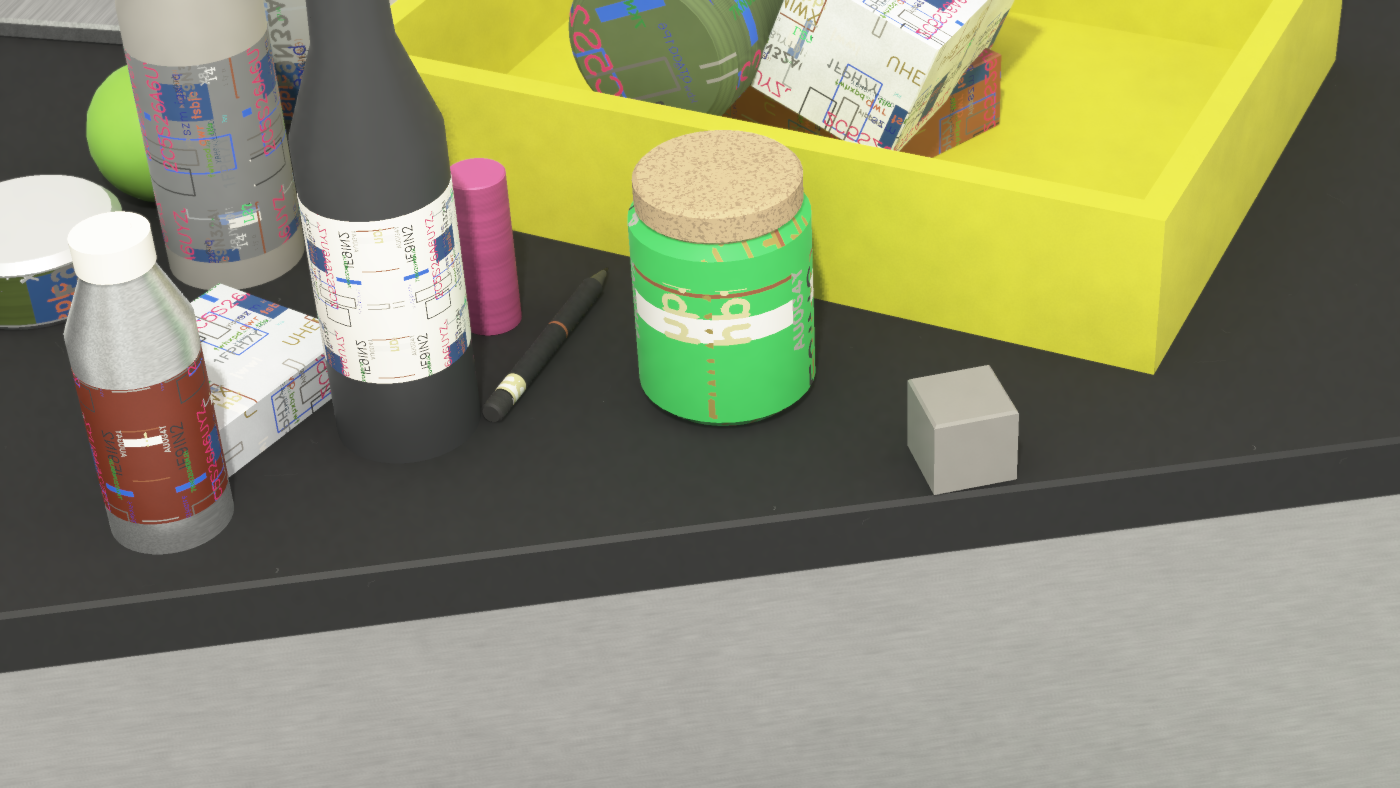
**Question:** For this image, determine the depth of the cylinder @ (486,245).
**Answer:** 102.3cm

**Question:** quick q: the spot at (1348,507) farther from cam than the jar @ (722,277)?
**Answer:** yes

**Question:** Compute the depth of the bottle @ (144,391) in camera coordinates.
**Answer:** 89.2cm

**Question:** depth from camera for the block @ (962,429)
**Answer:** 92.6cm

